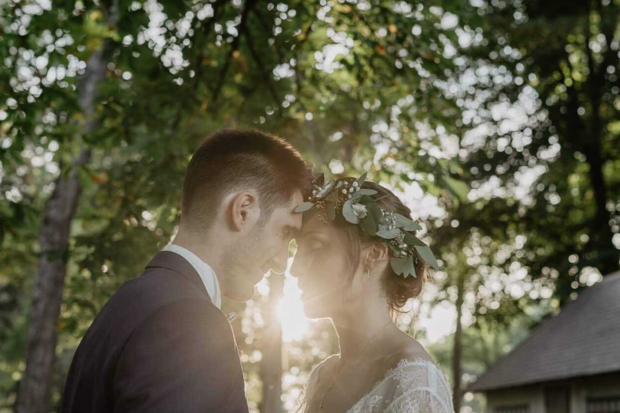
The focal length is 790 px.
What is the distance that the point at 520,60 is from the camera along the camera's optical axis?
84.0ft

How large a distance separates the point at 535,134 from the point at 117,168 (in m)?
20.1

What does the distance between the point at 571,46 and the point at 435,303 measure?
1019 centimetres

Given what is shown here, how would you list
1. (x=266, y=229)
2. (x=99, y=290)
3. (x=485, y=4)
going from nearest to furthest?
(x=266, y=229) < (x=99, y=290) < (x=485, y=4)

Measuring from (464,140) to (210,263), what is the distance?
24847 mm

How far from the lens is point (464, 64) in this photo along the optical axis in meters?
26.9

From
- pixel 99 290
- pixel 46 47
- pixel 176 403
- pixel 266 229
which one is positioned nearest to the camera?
pixel 176 403

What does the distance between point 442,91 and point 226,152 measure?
606cm

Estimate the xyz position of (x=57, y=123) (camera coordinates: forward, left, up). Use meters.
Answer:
(8.63, 2.76, 0.90)

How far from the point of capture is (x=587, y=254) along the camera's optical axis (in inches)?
1011

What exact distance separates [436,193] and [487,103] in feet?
70.2

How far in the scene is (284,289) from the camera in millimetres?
7054

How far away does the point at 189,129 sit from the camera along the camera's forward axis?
892 centimetres

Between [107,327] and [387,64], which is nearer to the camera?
[107,327]

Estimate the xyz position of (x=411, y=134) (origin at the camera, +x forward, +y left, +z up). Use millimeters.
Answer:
(8109, -1034, 736)

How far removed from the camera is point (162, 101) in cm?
837

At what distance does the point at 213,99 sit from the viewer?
8.35 m

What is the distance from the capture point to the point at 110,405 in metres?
2.46

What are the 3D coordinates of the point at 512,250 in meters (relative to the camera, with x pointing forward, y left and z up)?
(28.70, -7.32, -1.61)

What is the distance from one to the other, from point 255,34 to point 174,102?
3.67ft

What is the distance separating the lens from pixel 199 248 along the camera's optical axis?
286 cm

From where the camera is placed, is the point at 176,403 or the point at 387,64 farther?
the point at 387,64

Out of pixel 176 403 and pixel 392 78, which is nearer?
pixel 176 403
